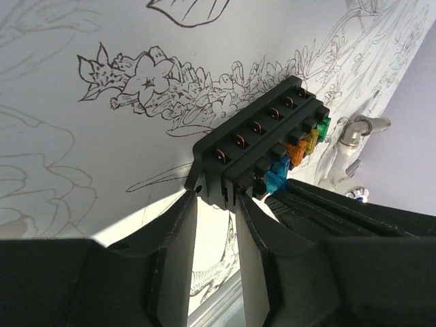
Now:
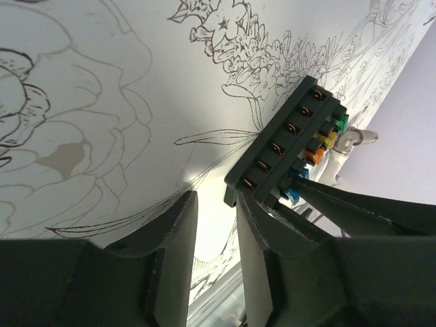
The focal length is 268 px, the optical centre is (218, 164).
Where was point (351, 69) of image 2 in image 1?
[340, 66]
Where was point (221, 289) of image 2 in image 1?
[232, 288]
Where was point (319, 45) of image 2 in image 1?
[286, 60]
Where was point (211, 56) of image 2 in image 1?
[143, 112]
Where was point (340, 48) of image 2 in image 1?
[317, 54]
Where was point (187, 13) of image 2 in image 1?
[100, 89]
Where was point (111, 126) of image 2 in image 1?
[48, 198]
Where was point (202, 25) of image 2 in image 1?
[122, 92]
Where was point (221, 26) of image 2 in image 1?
[146, 86]
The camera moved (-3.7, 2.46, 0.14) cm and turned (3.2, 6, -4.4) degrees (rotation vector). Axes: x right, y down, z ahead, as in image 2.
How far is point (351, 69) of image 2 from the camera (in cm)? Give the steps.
Same point in image 1: (340, 66)
Lens distortion: small
With the camera's turn undone = (340, 66) rotated by (-3.2, -6, 4.4) degrees = (312, 94)
Shift in x = 312 − 351 = -39 px
Pixels from centre = 312 − 218 = 94 px
Depth = (focal length × move right − pixels from centre × move ahead) / shift = (268 × (-3.7) − 94 × 0.14) / (-39) = (-991.6 − 13.16) / (-39) = -1004.76 / (-39) = 25.8 cm
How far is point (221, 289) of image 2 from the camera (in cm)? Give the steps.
Same point in image 1: (232, 288)
Lens distortion: small
With the camera's turn undone = (232, 288) rotated by (-3.2, -6, 4.4) degrees = (193, 307)
Shift in x = 193 − 221 = -28 px
Pixels from centre = 193 − 218 = -25 px
Depth = (focal length × move right − pixels from centre × move ahead) / shift = (268 × (-3.7) − (-25) × 0.14) / (-28) = (-991.6 − (-3.5)) / (-28) = -988.1 / (-28) = 35.3 cm
